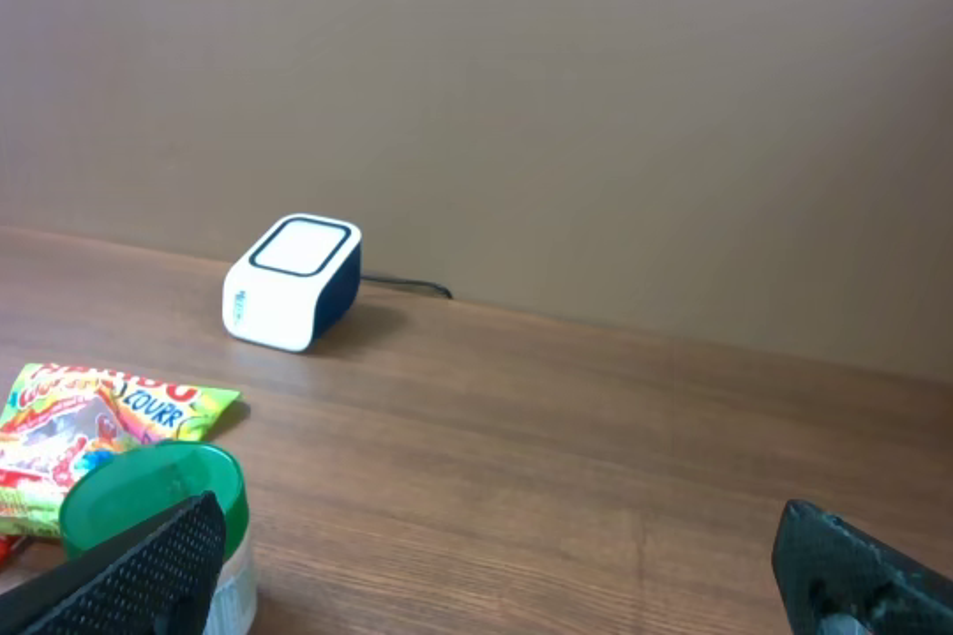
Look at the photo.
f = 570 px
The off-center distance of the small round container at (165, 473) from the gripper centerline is 140 millimetres left.
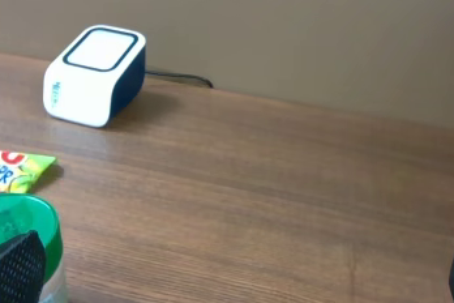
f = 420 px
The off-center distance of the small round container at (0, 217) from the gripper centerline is 140 millimetres left.
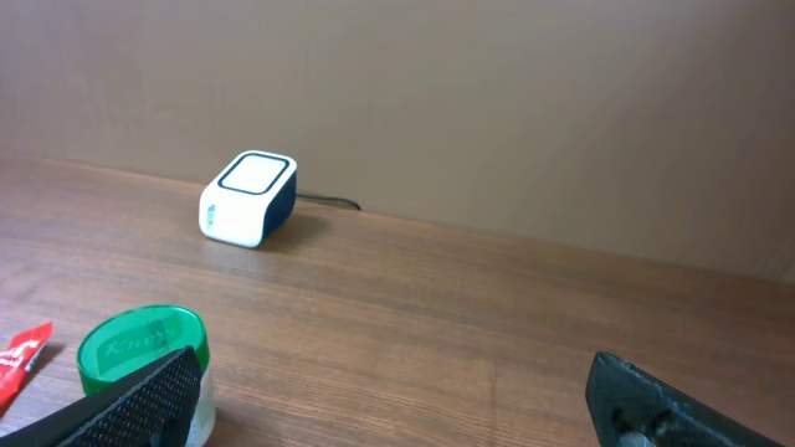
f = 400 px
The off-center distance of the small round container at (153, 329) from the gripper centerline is 143 millimetres left.
